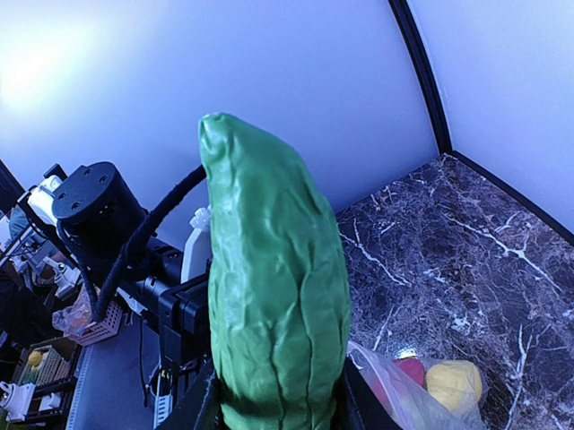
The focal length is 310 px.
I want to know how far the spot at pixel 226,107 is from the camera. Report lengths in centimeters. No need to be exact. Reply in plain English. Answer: From the viewpoint of this photo, the spot at pixel 226,107 is 61cm away.
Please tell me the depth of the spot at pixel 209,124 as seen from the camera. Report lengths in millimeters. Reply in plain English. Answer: The estimated depth of the spot at pixel 209,124 from the camera is 70mm.
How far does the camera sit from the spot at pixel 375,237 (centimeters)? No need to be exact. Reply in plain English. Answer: In camera coordinates, the spot at pixel 375,237 has a depth of 60cm.
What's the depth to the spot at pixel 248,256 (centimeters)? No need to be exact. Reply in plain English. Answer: Looking through the camera, the spot at pixel 248,256 is about 6cm away.
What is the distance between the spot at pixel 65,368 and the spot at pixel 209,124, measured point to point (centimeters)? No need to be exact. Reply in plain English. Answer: Measured in 3D, the distance from the spot at pixel 65,368 to the spot at pixel 209,124 is 168cm.
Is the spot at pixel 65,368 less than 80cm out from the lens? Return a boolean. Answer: False
